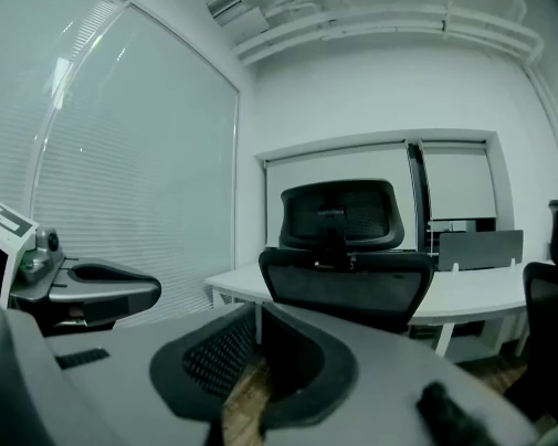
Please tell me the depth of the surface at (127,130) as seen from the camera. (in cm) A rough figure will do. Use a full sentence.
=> Judging by eye, the surface at (127,130) is 54 centimeters from the camera.
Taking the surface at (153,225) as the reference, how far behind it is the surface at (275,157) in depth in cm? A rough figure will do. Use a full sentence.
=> Taking the surface at (153,225) as the reference, the surface at (275,157) is farther away by 98 centimeters.
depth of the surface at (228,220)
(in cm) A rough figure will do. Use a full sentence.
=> The distance between the lens and the surface at (228,220) is 124 centimeters.
